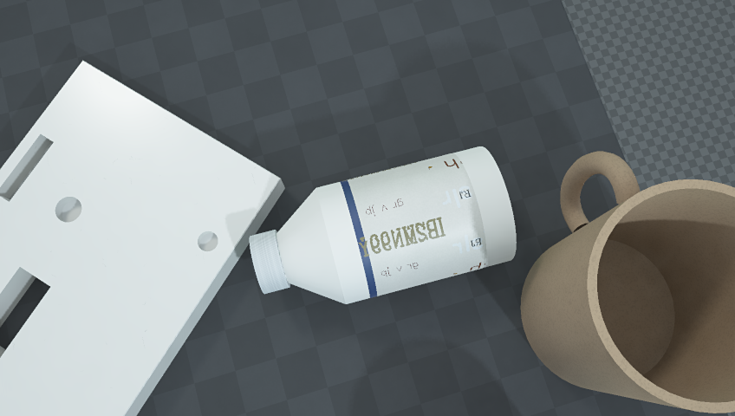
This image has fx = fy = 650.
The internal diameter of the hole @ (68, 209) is 0.014 metres.
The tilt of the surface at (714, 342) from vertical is 1 deg.
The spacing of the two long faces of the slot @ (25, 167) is 0.009 metres.
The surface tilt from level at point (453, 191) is 10 deg.
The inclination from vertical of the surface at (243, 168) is 90 deg.
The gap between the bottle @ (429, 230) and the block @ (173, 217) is 0.008 metres.
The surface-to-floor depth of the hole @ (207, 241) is 0.005 metres.
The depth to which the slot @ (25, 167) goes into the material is 0.013 metres.
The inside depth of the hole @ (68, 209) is 0.008 metres.
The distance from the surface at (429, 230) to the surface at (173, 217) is 0.136 metres.
